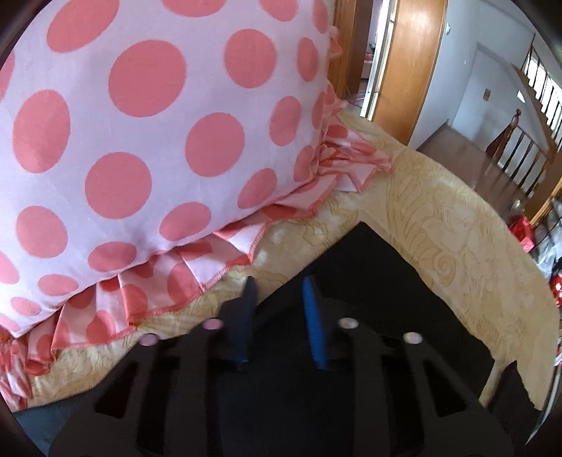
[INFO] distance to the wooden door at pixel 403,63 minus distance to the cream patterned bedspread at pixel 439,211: 694 mm
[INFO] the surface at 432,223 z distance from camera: 148 mm
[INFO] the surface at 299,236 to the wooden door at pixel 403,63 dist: 1425 mm
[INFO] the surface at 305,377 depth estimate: 80 mm
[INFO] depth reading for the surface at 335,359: 57 mm
